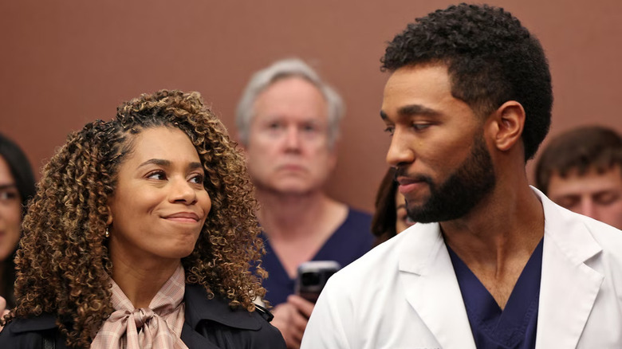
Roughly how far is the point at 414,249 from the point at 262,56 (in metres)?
3.99

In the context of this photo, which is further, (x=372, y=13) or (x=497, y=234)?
(x=372, y=13)

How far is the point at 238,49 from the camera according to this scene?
8.87 metres

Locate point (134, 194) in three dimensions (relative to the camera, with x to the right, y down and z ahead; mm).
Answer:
(-474, 55, 4656)

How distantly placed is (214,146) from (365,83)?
3725 millimetres

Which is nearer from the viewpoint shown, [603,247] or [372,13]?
[603,247]

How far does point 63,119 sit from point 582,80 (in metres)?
2.66

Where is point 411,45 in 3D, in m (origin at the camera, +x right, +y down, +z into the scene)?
(0.28, -0.36, 4.79)

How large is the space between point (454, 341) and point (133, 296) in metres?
0.89

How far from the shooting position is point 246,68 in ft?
29.1

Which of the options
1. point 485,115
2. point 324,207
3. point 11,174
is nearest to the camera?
point 485,115

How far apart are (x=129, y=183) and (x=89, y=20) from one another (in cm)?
439

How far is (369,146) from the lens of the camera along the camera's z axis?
8.81 metres

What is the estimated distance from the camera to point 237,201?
512 cm

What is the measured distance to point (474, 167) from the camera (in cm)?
471

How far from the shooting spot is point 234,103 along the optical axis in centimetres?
892

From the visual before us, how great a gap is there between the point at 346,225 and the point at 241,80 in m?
1.17

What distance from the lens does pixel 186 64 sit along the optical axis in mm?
8883

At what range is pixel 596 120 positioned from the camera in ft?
28.0

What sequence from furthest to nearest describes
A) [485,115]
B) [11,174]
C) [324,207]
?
[324,207]
[11,174]
[485,115]

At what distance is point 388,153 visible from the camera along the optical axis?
4750mm

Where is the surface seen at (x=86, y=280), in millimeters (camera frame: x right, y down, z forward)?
(-594, 280, 4598)

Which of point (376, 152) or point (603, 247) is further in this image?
point (376, 152)
